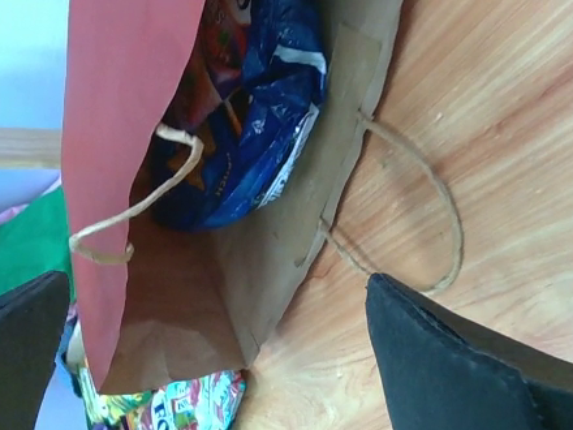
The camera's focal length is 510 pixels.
The depth at the spot at pixel (153, 222) is 19.1 in.
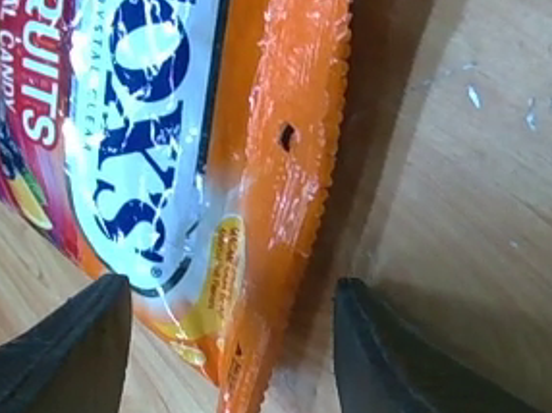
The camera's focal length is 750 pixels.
The depth at the spot at pixel (292, 29) is 5.3 in.
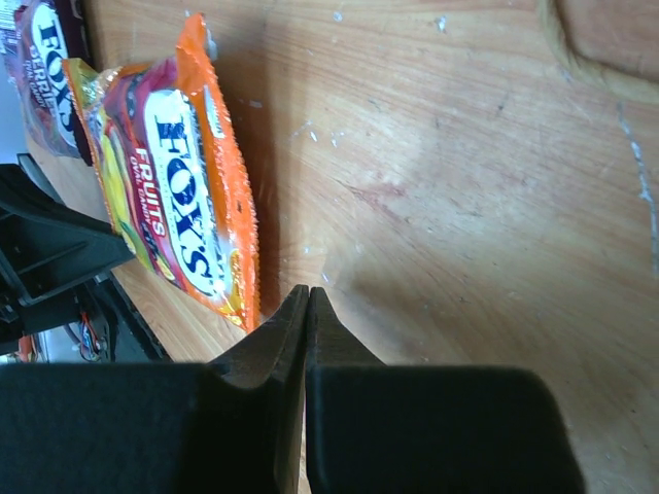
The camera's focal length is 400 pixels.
The depth at the spot at pixel (74, 130) is 12.1 in.
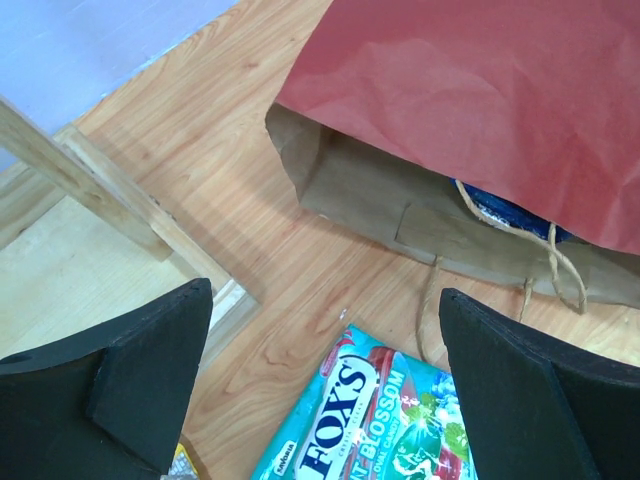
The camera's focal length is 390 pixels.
The depth at the spot at pixel (331, 182) is 14.0 in.
